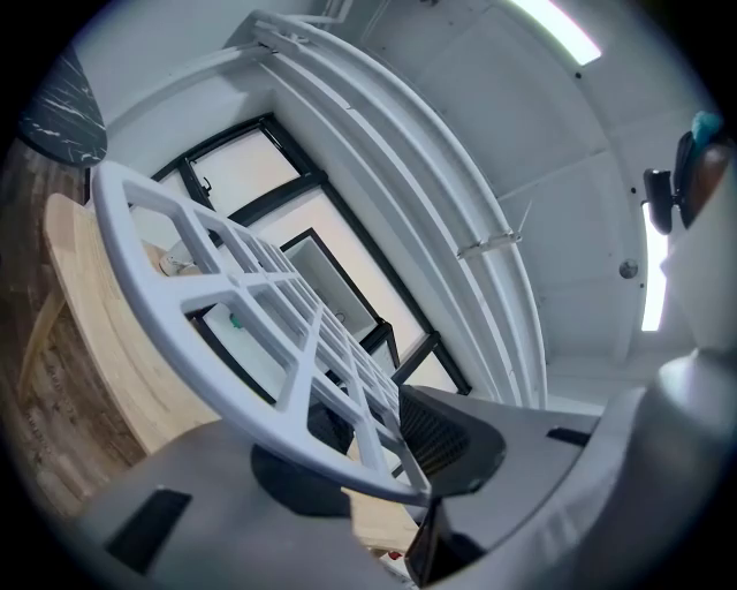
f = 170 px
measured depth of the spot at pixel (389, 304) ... 1.41 m
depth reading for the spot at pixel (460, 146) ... 0.64 m
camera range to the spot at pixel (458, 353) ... 1.47 m
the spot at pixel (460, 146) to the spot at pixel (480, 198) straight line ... 0.28 m
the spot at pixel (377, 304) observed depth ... 1.36 m
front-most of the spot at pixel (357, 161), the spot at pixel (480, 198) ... the spot at pixel (480, 198)
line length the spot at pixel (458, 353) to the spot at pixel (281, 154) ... 2.31 m
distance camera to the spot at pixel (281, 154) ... 1.08 m
